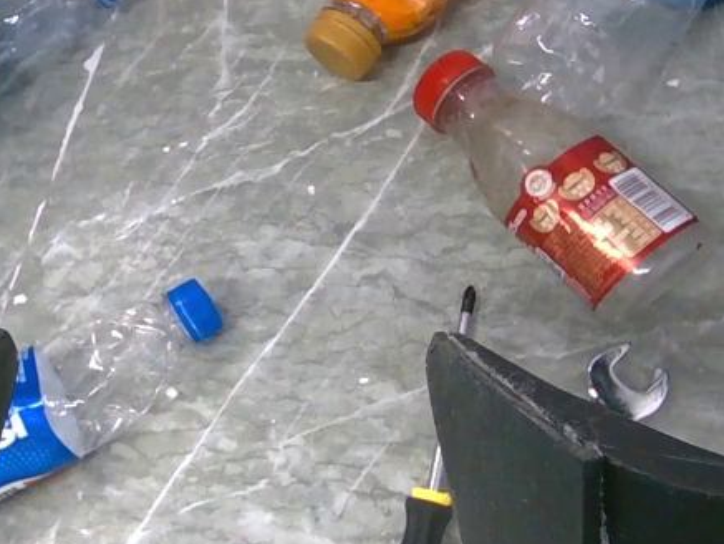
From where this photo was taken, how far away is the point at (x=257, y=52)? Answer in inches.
Roughly 16.9 inches from the viewpoint.
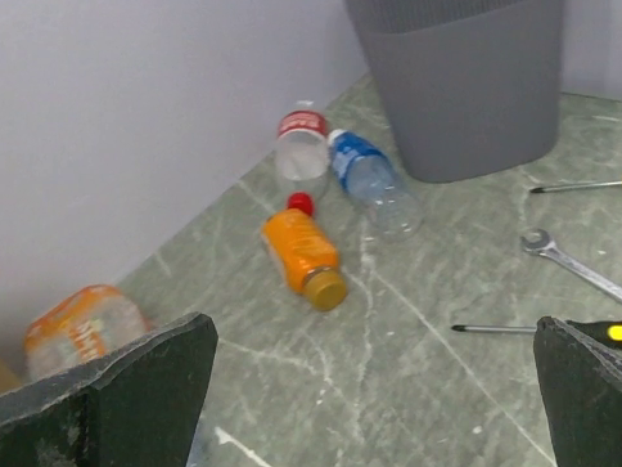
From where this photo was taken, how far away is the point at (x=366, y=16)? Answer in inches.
Roughly 21.6 inches from the viewpoint.
